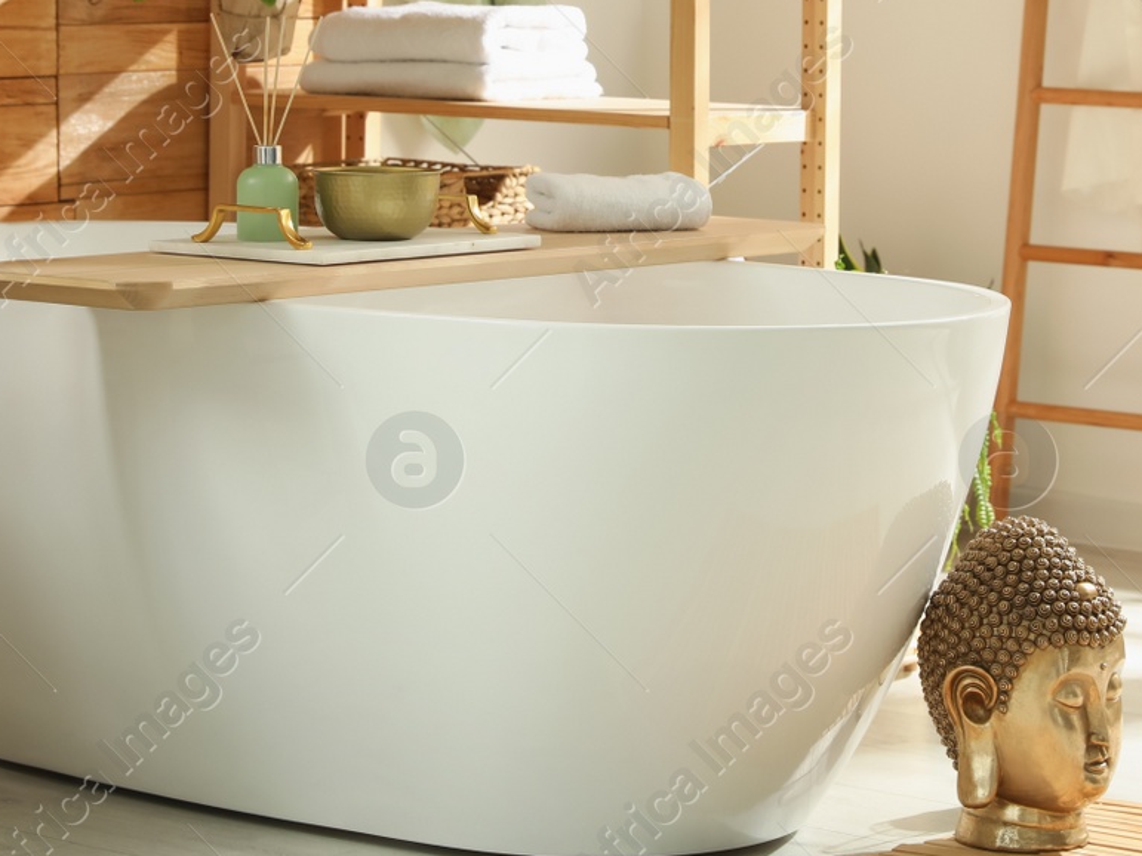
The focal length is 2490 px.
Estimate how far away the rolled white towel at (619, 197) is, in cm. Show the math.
Edge pixels: (528, 200), (712, 200)
True size ≈ 24.4 cm
Size in the image = 712 − 528 = 184 px
Distance from the camera = focal length × true size / size in the image = 2490 × 24.4 / 184 = 330.2 cm
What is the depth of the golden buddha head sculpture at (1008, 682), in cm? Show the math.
Edge pixels: (1021, 516), (1021, 851)
True size ≈ 38.2 cm
Size in the image = 851 − 516 = 335 px
Distance from the camera = focal length × true size / size in the image = 2490 × 38.2 / 335 = 283.9 cm
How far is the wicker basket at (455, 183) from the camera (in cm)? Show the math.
Edge pixels: (299, 188), (526, 192)
True size ≈ 32.7 cm
Size in the image = √((526 − 299)² + (192 − 188)²) = 227 px
Distance from the camera = focal length × true size / size in the image = 2490 × 32.7 / 227 = 358.7 cm
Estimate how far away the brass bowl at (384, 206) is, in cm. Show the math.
Edge pixels: (316, 199), (437, 199)
True size ≈ 15.0 cm
Size in the image = 437 − 316 = 121 px
Distance from the camera = focal length × true size / size in the image = 2490 × 15.0 / 121 = 308.7 cm
